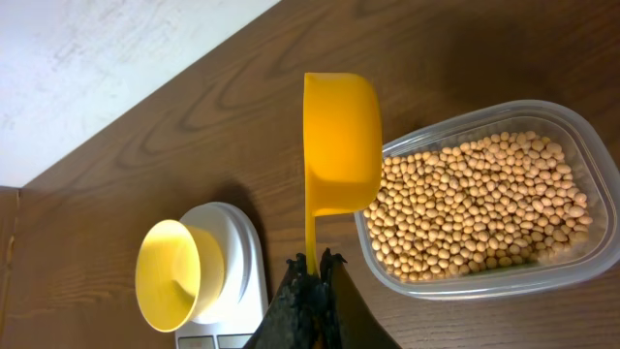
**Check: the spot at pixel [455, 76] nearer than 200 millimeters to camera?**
nope

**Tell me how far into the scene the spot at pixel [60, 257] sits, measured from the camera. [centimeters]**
About 67.0 centimeters.

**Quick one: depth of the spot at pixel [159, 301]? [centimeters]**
37.1 centimeters.

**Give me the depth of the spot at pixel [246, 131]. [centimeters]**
About 43.6 centimeters from the camera.

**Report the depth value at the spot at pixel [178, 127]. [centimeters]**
The spot at pixel [178, 127] sits about 52.4 centimeters away.

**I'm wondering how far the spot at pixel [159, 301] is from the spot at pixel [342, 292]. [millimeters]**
The distance is about 373 millimeters.

